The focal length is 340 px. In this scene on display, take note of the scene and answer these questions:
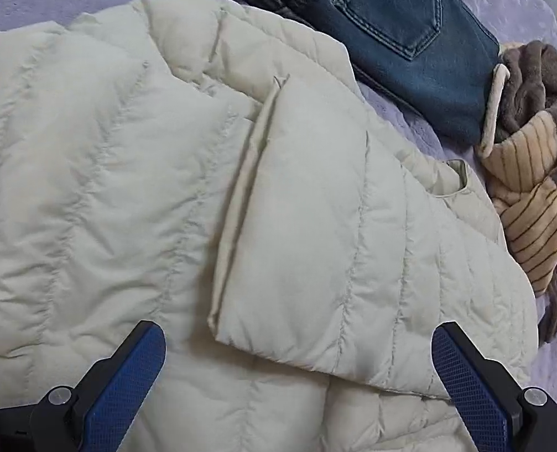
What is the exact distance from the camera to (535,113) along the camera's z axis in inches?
13.42

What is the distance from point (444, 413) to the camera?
0.195 m

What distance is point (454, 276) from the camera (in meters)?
0.191

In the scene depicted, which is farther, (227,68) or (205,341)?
(227,68)

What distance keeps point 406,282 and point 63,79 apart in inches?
6.81

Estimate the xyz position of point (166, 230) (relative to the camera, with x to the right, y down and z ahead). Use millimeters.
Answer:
(-39, 1, 114)

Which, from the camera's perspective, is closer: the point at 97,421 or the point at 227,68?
the point at 97,421

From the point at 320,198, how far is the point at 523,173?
0.370 metres

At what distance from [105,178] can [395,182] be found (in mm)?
143

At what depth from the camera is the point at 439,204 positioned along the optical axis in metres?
0.213

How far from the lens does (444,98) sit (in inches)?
12.01

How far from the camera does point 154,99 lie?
0.113m

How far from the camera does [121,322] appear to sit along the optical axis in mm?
106

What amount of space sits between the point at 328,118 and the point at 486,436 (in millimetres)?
149

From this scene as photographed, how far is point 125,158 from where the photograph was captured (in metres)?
0.106

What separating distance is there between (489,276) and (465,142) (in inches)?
7.47

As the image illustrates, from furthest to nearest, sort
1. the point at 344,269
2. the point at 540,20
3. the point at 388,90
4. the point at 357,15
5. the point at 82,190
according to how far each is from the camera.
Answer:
the point at 540,20
the point at 388,90
the point at 357,15
the point at 344,269
the point at 82,190

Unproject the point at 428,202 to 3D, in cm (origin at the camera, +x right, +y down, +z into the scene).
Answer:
(9.3, -1.5, 19.8)

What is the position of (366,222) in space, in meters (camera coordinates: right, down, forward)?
(0.040, -0.001, 0.151)

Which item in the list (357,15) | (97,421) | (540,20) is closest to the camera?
(97,421)

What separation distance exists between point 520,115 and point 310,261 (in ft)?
1.373

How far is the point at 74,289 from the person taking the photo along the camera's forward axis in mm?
97

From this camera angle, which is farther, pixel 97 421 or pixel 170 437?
pixel 170 437
